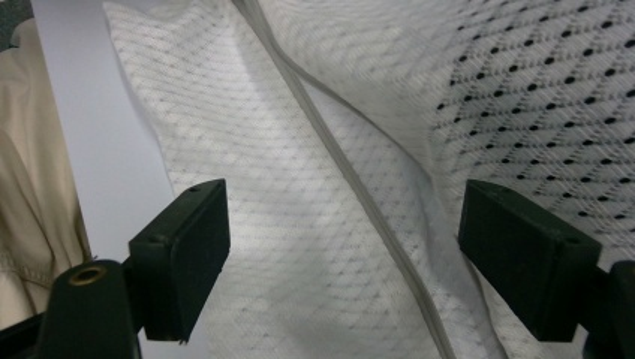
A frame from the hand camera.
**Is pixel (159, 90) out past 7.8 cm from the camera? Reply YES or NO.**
YES

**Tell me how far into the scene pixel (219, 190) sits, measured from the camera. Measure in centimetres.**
8.8 cm

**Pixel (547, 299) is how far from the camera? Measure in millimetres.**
70 mm

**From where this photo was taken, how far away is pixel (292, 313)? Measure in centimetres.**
14.2 cm

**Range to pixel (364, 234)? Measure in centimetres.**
14.9 cm

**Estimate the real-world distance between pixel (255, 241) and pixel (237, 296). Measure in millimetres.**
25 mm

